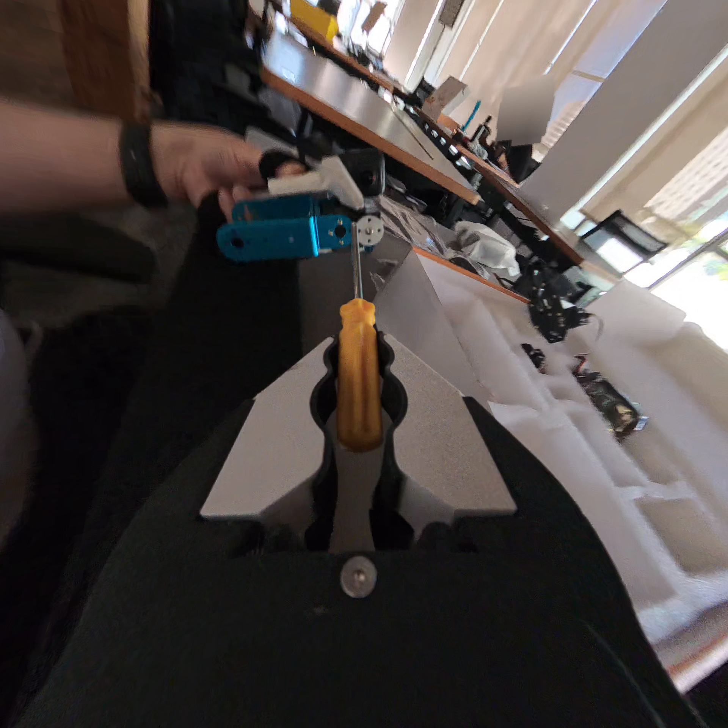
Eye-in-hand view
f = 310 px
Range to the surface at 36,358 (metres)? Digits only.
0.24

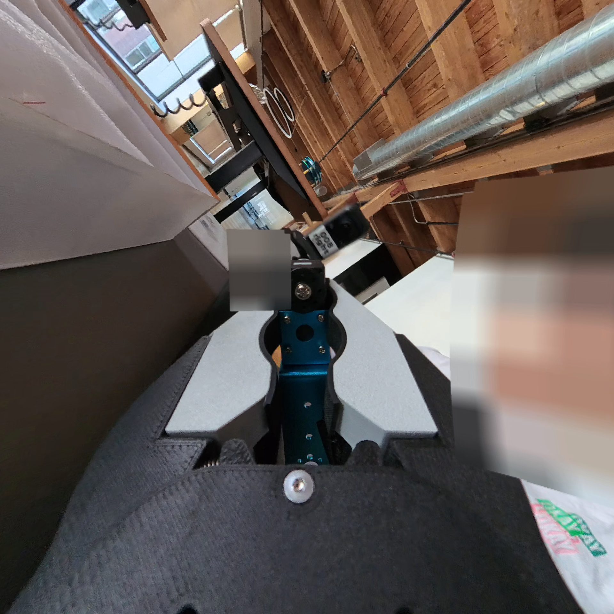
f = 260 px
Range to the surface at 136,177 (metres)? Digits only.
0.14

